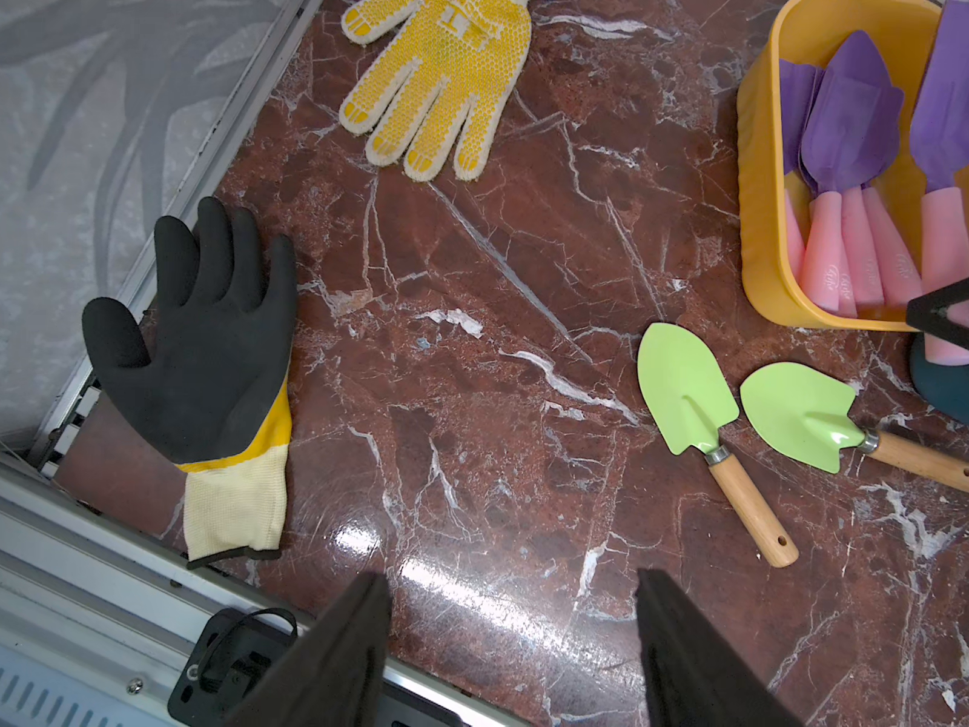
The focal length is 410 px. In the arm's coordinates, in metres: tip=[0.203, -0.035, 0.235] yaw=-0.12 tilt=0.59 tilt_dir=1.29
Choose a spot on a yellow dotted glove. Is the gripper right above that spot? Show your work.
Yellow dotted glove: at (442, 79)
Spot straight below the gripper: (480, 463)
Offset right in the picture ≈ -0.034 m
Offset up in the picture ≈ 0.296 m
Picture right, in the arm's axes = (cos(yaw), sin(yaw)) = (cos(-0.12), sin(-0.12)) = (0.993, -0.120)
Picture up, in the arm's axes = (-sin(yaw), cos(yaw)) = (0.120, 0.993)
Move = offset right × picture right + offset up × picture up = -0.034 × (0.993, -0.120) + 0.296 × (0.120, 0.993) = (0.002, 0.298) m
Goal = tip + move = (0.203, -0.035) + (0.002, 0.298) = (0.205, 0.263) m
Length of the move = √(0.002² + 0.298²) = 0.298 m
Lined up (within 0.02 m)? 0.298 ≥ 0.02, so no
